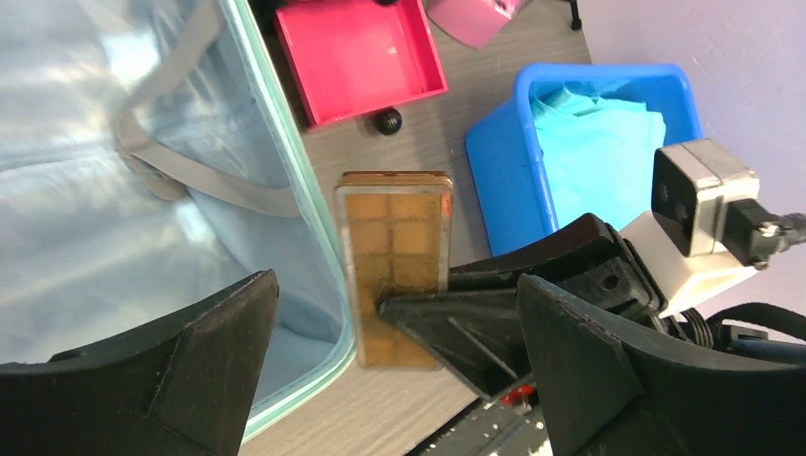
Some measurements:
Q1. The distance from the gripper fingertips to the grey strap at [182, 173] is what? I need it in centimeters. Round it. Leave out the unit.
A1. 24

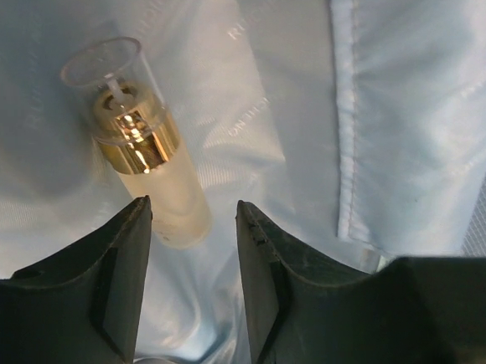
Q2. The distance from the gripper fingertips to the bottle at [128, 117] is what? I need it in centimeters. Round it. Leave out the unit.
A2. 5

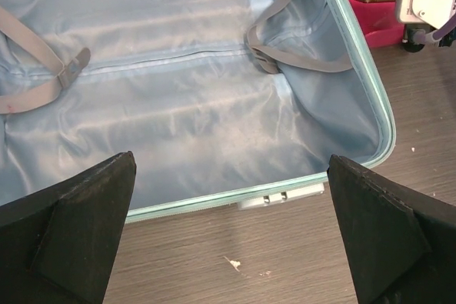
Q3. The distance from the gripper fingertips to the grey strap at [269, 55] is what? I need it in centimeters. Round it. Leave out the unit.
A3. 30

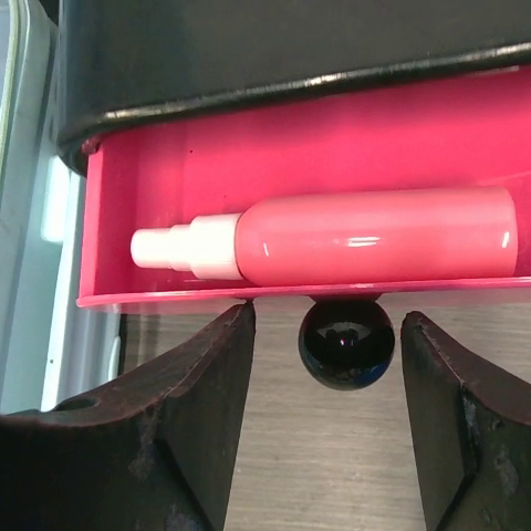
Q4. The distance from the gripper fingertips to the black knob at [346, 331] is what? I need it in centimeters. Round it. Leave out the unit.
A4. 1

